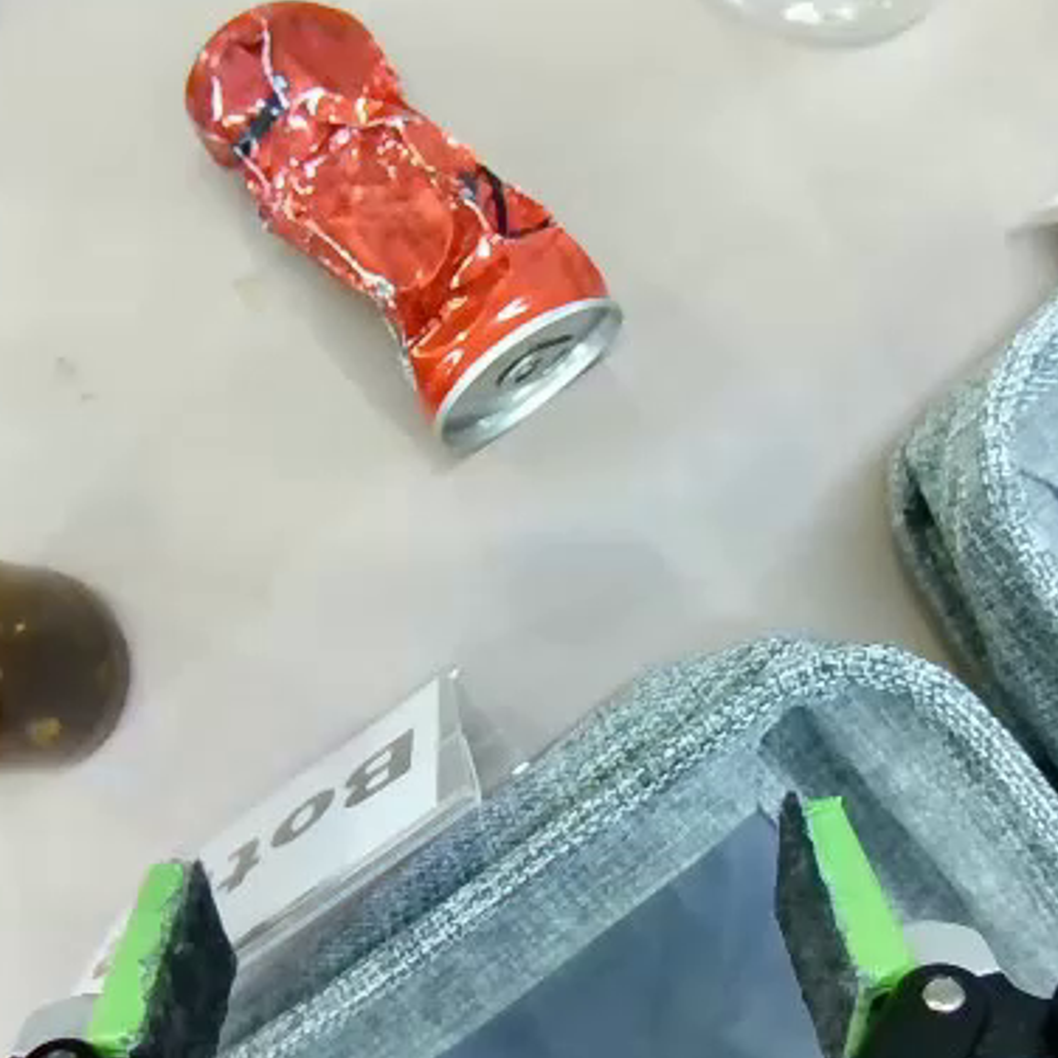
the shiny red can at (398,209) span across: 0.044 m
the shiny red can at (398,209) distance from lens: 0.222 m
